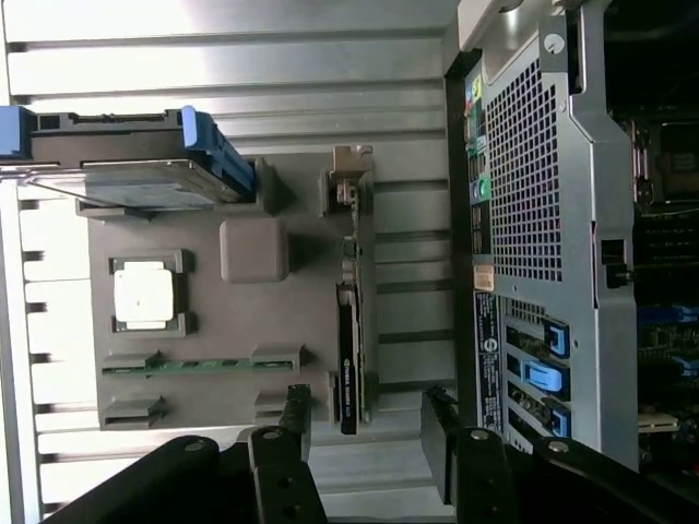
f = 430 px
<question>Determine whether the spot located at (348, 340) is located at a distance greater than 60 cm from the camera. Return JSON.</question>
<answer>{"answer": false}</answer>
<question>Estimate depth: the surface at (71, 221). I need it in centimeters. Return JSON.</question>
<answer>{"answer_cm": 33.4}</answer>
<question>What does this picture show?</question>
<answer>A robot gripper's view of computer parts set in a grey fixture on a ribbed metal surface, next to an open metal computer case.</answer>
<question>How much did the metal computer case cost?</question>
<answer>Can't tell from the photo</answer>
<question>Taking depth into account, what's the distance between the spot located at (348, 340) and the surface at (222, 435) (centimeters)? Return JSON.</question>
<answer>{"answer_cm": 15.6}</answer>
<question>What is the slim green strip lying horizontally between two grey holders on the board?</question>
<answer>A computer memory (RAM) stick</answer>
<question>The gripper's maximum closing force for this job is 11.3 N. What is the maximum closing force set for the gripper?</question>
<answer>The maximum closing force is set to 11.3 N.</answer>
